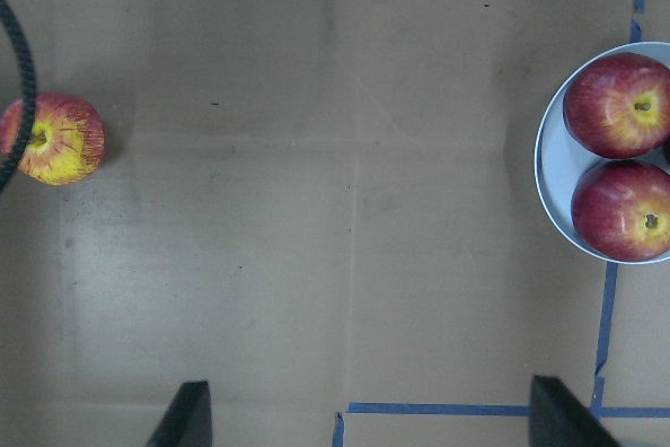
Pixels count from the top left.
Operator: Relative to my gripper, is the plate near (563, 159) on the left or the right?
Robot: right
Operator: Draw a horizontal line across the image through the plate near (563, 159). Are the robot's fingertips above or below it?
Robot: below
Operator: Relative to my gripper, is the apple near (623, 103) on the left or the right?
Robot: right
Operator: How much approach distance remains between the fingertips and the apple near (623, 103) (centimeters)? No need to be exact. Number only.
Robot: 22
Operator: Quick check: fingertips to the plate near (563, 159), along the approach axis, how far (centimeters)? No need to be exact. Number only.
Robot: 29
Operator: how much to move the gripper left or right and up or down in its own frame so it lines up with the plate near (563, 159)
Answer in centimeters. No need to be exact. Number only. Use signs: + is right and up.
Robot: (18, 7)
